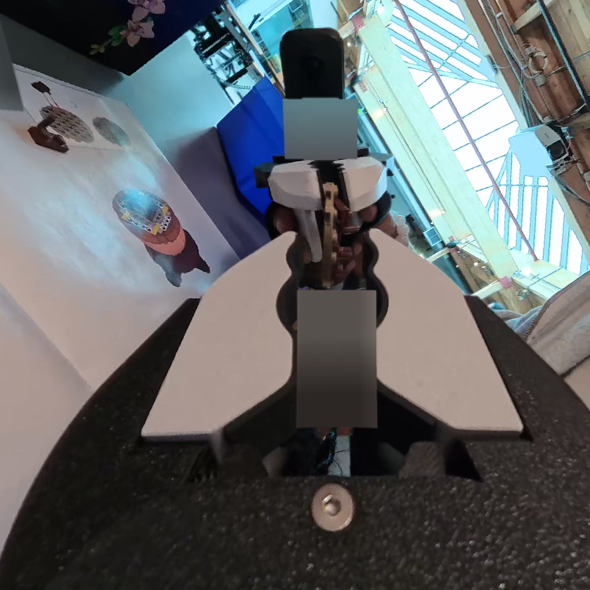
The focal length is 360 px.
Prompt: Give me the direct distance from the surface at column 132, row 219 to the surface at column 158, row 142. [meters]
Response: 0.129 m

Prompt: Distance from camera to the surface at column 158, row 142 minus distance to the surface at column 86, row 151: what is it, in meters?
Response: 0.097 m

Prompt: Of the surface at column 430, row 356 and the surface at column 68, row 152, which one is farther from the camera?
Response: the surface at column 68, row 152

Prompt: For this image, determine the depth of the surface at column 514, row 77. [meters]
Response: 3.495 m

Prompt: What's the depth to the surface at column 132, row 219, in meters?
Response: 0.210 m

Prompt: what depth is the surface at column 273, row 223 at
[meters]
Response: 0.214 m

